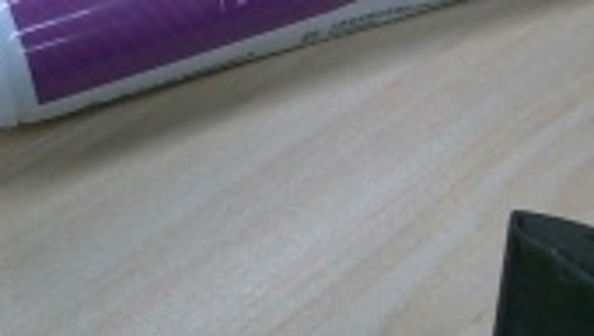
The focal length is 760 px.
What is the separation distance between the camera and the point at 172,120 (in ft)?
0.526

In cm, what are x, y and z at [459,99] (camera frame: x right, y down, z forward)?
(3.4, -1.4, 17.3)

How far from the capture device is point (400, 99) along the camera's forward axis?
17.1 centimetres

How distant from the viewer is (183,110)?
0.532 ft

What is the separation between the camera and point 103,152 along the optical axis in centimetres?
15.4

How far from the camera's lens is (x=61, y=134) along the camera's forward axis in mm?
155

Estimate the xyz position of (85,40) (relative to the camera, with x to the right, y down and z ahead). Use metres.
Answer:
(-0.039, -0.024, 0.138)

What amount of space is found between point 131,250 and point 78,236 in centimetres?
1.1

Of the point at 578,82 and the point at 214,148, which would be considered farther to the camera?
the point at 578,82

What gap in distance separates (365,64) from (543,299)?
93 mm

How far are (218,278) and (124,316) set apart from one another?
1.9 centimetres

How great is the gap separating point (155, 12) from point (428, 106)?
2.49 inches

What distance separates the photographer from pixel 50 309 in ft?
0.437

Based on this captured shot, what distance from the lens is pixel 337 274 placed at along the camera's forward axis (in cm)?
14.5

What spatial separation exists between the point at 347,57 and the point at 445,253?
5.1 centimetres

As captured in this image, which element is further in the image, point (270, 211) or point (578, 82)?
point (578, 82)

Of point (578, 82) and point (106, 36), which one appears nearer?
point (106, 36)

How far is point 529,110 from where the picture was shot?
0.568 feet

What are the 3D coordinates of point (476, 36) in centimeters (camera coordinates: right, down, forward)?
(4.0, -3.0, 18.3)

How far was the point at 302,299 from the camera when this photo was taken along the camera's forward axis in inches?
5.56
